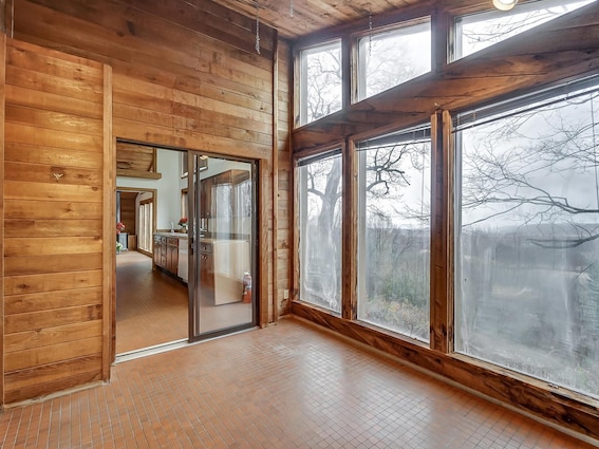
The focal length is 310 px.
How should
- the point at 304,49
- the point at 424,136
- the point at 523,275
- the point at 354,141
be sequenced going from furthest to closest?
1. the point at 304,49
2. the point at 354,141
3. the point at 424,136
4. the point at 523,275

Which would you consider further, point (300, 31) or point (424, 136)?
point (300, 31)

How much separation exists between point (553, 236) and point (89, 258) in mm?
3373

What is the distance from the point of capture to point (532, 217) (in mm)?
2096

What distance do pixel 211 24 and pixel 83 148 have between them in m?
1.89

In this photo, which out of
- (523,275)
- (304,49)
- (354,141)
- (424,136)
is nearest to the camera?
(523,275)

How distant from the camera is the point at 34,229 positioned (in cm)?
228

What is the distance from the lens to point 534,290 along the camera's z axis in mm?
2086

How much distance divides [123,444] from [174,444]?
0.98 ft

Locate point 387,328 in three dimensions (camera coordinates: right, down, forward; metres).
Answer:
(0.85, 1.01, 3.00)

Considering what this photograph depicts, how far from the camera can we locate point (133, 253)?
1150cm

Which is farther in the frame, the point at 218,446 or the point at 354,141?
the point at 354,141

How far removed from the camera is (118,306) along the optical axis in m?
4.43

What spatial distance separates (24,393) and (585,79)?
4262 mm

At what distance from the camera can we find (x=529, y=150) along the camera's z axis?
2104 mm

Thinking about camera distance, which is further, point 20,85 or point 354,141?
point 354,141

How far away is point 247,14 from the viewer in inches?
137

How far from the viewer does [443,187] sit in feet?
8.23

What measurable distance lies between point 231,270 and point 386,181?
2.08m

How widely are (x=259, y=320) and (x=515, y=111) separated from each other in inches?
126

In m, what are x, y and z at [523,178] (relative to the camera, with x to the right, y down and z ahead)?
(1.56, -0.32, 2.14)

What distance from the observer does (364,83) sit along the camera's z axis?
3.26 metres

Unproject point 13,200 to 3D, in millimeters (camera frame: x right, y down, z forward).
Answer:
(-2026, -172, 2205)
